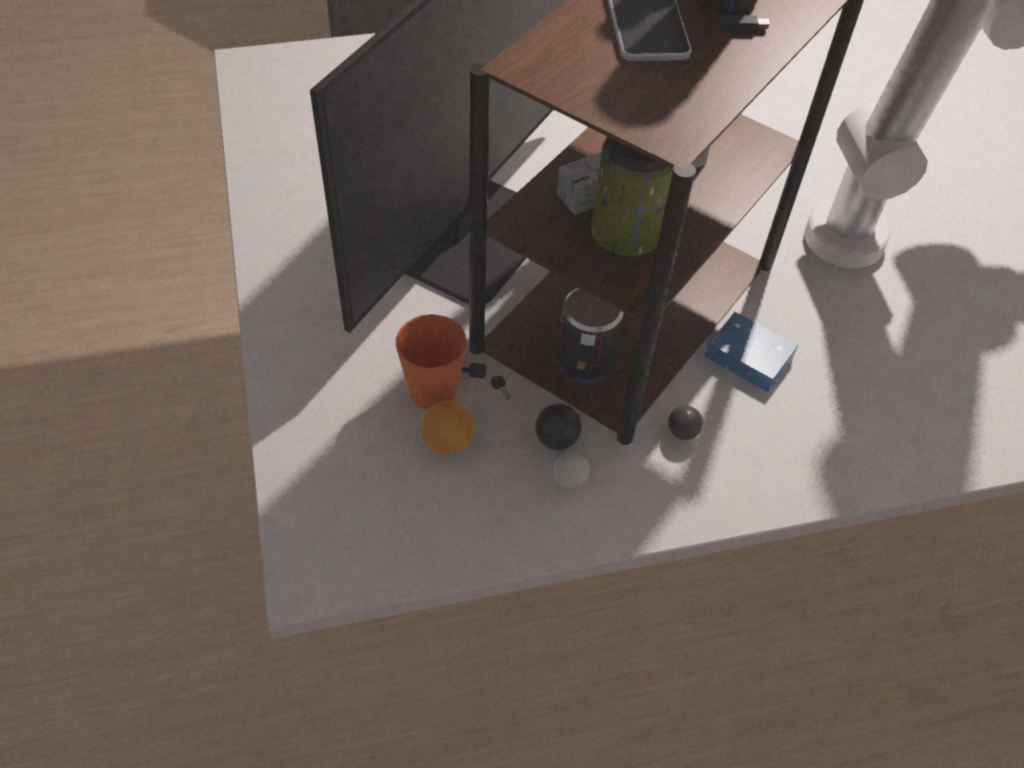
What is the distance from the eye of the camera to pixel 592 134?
1.285 meters

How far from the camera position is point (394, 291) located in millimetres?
1411

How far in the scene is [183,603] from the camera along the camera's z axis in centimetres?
202.5

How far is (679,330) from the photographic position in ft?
4.528

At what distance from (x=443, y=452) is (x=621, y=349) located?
28.8 cm

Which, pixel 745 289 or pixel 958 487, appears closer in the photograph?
pixel 958 487

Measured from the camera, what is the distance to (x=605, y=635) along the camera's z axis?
6.618 feet

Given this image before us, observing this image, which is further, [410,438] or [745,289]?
[745,289]

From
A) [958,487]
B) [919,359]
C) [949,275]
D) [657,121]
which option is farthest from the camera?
[949,275]

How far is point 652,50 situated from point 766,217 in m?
0.560

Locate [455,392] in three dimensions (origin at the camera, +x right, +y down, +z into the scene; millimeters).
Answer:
(-70, 11, 1290)

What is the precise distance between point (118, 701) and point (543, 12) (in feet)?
4.685

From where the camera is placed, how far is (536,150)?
1.594m

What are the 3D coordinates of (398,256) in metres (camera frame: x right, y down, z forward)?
(-0.140, -0.158, 1.280)

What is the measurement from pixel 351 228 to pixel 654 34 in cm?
38.2

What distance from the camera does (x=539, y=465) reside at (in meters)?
1.252

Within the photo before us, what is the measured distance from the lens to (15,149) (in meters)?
2.787
